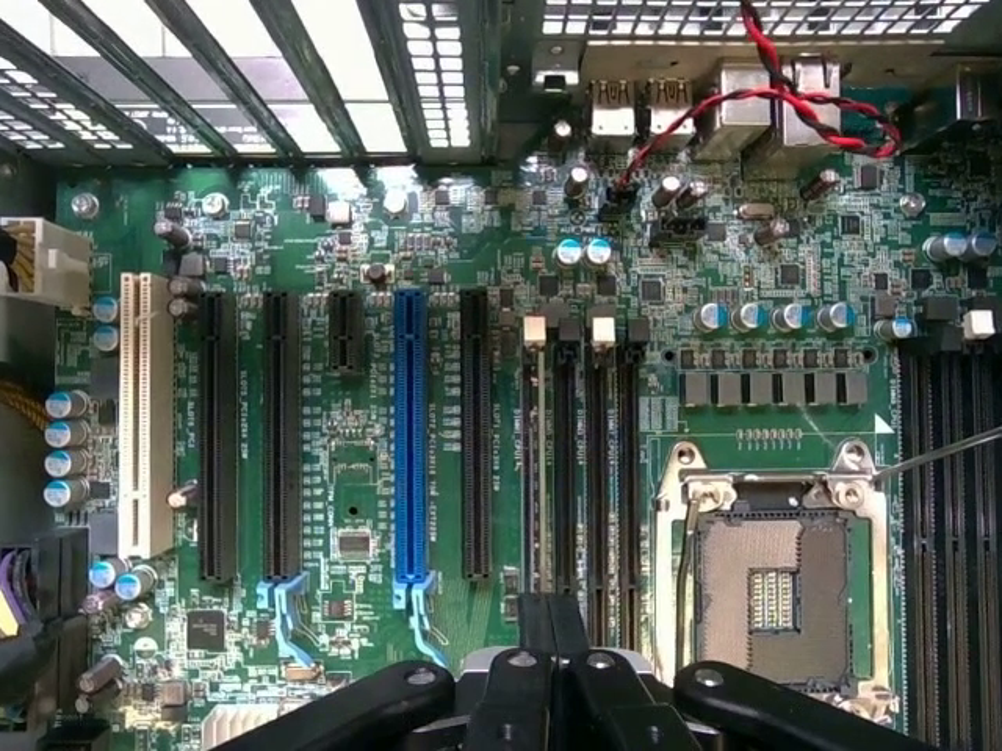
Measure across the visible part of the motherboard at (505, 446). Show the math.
Real size ~ 26.9 cm
Edge pixels: (54, 460), (902, 435)
Size in pixels = sqrt((902 - 54)**2 + (460 - 435)**2) = 848 px
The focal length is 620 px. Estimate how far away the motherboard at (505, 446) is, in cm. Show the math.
Depth = focal length * real size / size in pixels = 620 * 26.9 / 848 = 19.7 cm
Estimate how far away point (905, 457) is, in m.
0.200
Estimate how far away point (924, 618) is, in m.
0.199
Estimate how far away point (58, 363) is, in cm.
19.5
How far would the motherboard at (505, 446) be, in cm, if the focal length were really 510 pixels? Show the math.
Depth = focal length * real size / size in pixels = 510 * 26.9 / 848 = 16.2 cm
